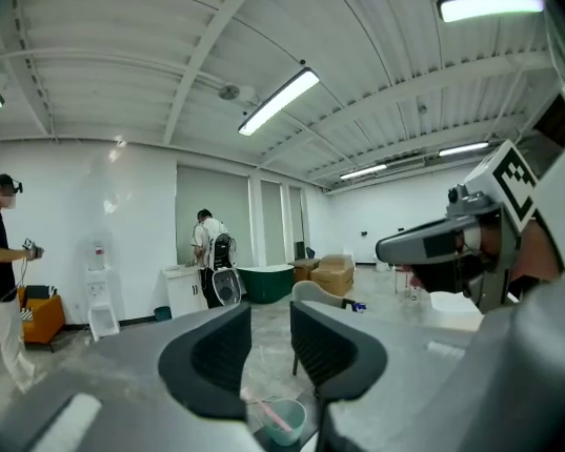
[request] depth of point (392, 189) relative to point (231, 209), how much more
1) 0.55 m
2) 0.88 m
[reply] 2
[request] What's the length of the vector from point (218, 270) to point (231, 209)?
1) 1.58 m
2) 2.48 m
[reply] 1
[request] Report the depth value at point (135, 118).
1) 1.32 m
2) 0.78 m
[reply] 1
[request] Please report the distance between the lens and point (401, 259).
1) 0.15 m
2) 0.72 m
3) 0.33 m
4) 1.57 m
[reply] 1
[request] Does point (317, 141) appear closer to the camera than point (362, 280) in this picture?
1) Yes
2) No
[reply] 1
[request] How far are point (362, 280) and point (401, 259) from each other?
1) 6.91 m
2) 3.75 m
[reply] 2
